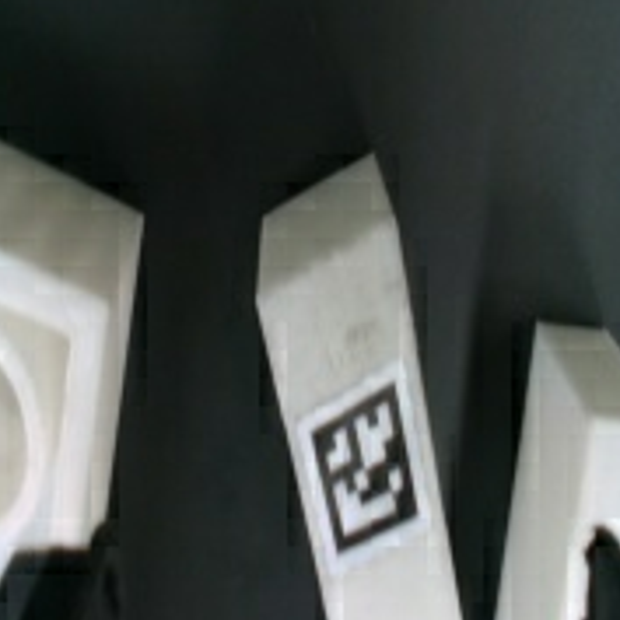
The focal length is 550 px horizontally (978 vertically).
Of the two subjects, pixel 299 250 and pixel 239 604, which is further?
pixel 239 604

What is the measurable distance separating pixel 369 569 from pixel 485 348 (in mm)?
50

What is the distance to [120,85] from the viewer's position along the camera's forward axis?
13.3 centimetres

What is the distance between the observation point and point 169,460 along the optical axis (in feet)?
0.513

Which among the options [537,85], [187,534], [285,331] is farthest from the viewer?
[187,534]

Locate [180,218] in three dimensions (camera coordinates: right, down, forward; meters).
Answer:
(-0.033, -0.013, 0.141)

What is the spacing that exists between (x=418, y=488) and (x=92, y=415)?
0.237 ft

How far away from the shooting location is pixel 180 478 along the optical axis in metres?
0.158

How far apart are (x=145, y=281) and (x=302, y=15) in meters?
0.056

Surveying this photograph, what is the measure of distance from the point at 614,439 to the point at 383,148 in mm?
66

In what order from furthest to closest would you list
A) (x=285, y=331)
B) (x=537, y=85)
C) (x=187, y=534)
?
(x=187, y=534)
(x=537, y=85)
(x=285, y=331)

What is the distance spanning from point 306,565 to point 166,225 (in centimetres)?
7.0

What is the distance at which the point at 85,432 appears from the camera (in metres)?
0.120

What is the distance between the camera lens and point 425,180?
0.142m

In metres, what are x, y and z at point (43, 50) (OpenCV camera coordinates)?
(-0.062, -0.034, 0.130)

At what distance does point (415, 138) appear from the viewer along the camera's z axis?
0.139 m

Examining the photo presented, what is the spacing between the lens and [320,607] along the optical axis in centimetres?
17.0

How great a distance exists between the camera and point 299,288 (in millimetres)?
115

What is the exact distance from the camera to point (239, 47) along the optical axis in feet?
0.433

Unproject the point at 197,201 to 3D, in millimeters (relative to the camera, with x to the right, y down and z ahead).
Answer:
(-28, -15, 140)

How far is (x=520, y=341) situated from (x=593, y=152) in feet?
0.110

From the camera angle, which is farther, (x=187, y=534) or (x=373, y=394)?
(x=187, y=534)
